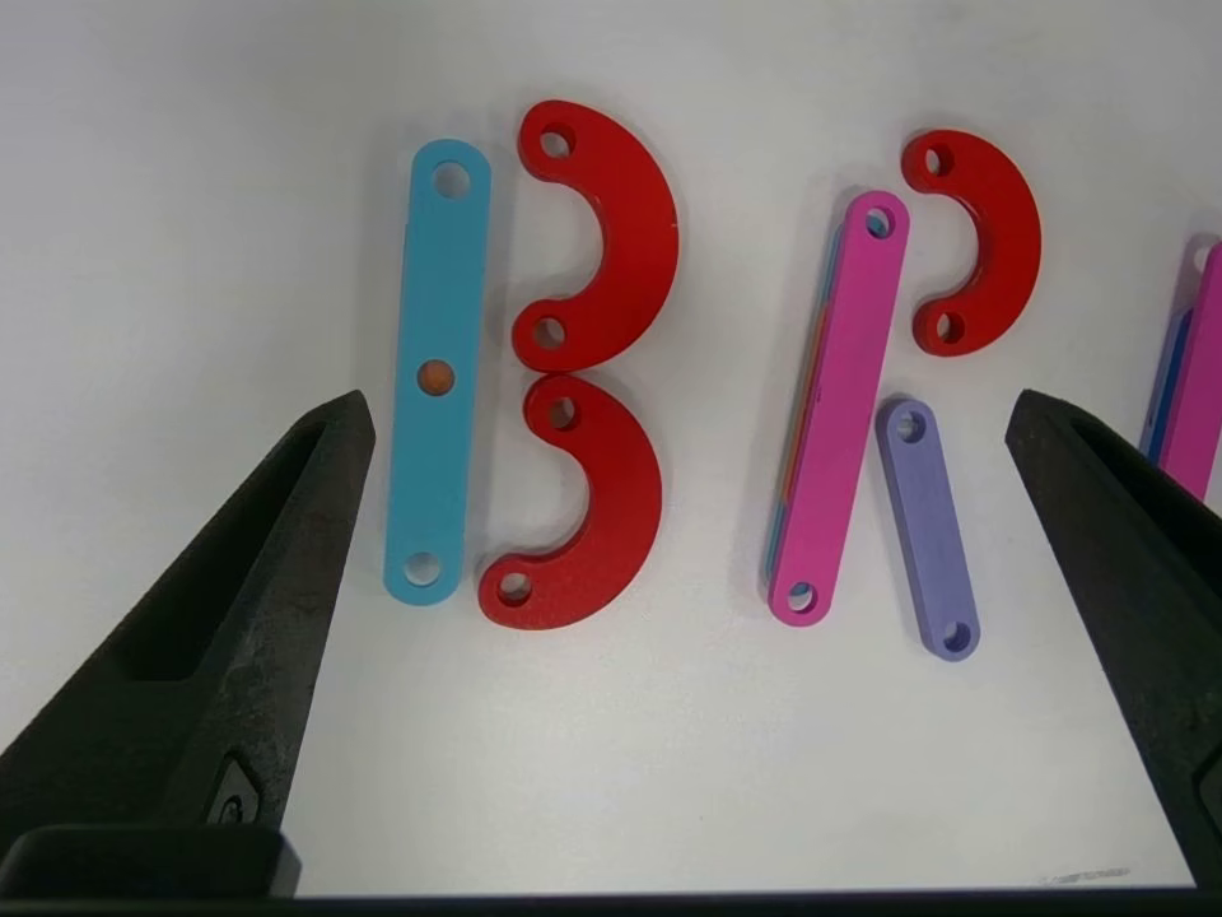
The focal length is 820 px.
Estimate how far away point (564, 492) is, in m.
0.235
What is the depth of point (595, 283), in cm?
22.5
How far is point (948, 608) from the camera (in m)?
0.263
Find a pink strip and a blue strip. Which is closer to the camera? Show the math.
Pink strip: pixel (859, 307), depth ≈ 24.2 cm
Blue strip: pixel (446, 231), depth ≈ 20.9 cm
Compare the depths: 20.9 < 24.2
Closer to the camera: blue strip
